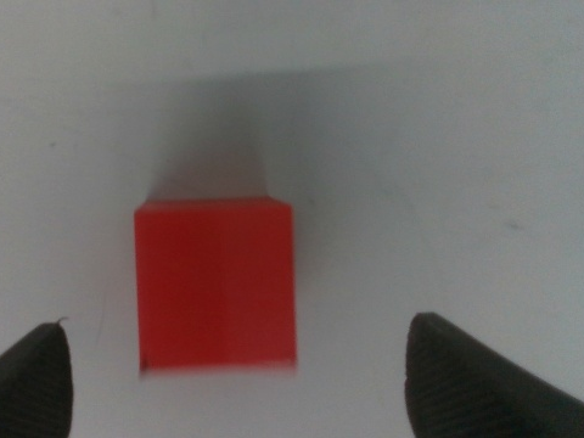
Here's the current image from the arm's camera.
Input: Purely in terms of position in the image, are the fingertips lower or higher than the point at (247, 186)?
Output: lower
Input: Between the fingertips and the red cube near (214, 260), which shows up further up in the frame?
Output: the red cube near (214, 260)
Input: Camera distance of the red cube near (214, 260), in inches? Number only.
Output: 6.4
